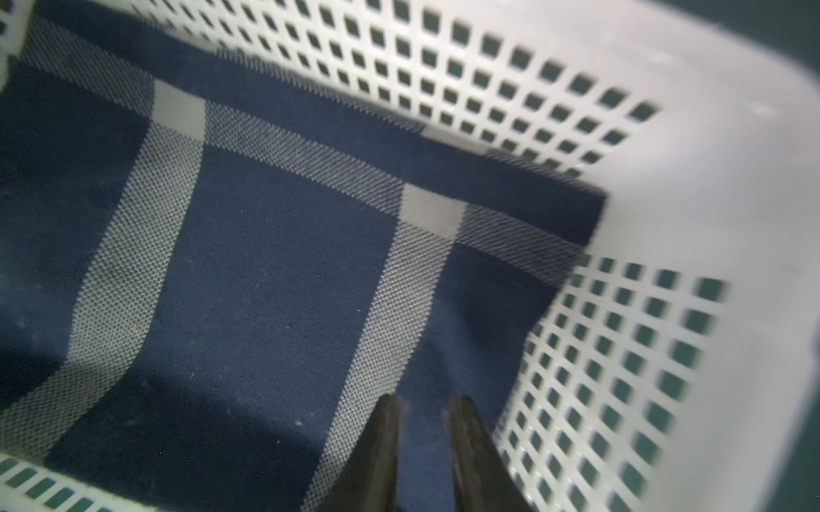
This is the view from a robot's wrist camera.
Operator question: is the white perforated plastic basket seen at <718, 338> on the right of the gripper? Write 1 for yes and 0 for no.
1
